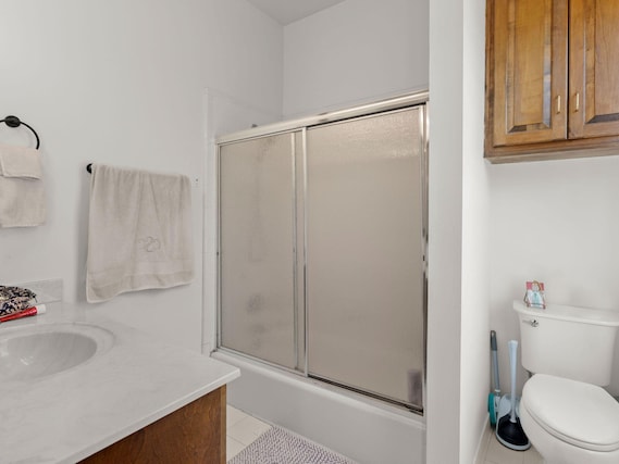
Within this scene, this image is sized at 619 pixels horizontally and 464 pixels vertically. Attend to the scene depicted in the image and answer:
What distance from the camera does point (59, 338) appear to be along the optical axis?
3.53 ft

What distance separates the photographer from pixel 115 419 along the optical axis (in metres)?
0.60

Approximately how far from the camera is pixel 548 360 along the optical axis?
5.47 feet

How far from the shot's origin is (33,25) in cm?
149

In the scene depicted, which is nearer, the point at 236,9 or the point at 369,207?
the point at 369,207

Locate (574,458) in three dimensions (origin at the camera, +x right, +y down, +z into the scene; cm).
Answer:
(90, 77, 116)

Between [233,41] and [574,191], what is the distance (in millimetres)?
2253

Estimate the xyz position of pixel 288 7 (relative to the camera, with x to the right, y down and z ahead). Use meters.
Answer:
(-0.15, -1.63, 2.54)

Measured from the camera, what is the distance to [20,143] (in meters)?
1.46

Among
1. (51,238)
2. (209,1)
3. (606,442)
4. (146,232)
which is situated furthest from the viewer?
(209,1)

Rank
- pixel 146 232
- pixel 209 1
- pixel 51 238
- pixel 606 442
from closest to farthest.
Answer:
pixel 606 442 < pixel 51 238 < pixel 146 232 < pixel 209 1

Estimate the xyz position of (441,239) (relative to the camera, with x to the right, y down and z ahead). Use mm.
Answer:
(485, 28, 1271)

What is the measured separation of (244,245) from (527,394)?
5.29 ft

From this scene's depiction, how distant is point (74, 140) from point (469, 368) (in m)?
1.97

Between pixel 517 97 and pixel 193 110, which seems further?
pixel 193 110

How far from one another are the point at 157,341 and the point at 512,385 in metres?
1.75

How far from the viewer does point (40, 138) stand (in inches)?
59.6

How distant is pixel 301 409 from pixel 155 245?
1150mm

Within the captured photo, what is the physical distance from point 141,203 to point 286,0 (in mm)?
1754

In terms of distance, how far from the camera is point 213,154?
2.24 metres

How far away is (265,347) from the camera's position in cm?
206

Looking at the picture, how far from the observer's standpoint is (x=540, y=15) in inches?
60.5

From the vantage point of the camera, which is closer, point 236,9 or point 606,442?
point 606,442
